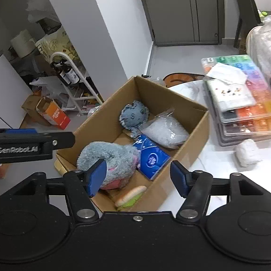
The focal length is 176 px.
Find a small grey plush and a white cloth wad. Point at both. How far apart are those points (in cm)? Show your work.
Small grey plush: at (133, 116), depth ~ 33.8 cm
White cloth wad: at (248, 151), depth ~ 25.2 cm
Difference in the image plane ~ 20.6 cm
Depth difference = 33.8 - 25.2 = 8.6 cm
Distance = sqrt(difference in the image plane**2 + depth difference**2) = sqrt(20.6**2 + 8.6**2) = 22.3 cm
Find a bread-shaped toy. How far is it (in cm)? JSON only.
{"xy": [130, 196], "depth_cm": 23.0}
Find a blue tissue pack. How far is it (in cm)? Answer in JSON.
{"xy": [152, 158], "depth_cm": 29.2}
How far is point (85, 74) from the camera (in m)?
1.111
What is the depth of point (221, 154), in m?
0.295
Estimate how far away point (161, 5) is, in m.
1.435
